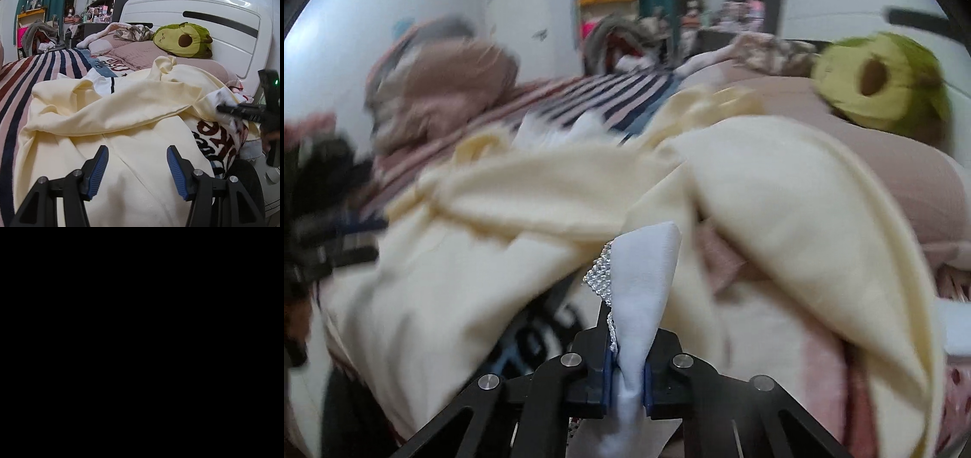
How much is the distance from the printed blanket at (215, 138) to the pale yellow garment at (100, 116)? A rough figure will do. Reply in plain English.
Straight-line distance, the printed blanket at (215, 138) to the pale yellow garment at (100, 116): 24 cm.

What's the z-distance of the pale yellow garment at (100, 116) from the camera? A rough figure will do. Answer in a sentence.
The camera sees the pale yellow garment at (100, 116) at a depth of 19 cm.

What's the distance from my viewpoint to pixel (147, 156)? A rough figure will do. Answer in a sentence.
The distance from the camera to pixel (147, 156) is 18 cm.

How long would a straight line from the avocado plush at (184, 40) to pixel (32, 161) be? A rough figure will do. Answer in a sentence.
The 3D distance between the avocado plush at (184, 40) and pixel (32, 161) comes to 77 cm.

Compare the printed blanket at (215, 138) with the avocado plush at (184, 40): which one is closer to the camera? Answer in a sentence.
In the comparison between the printed blanket at (215, 138) and the avocado plush at (184, 40), the closer to the camera is the printed blanket.

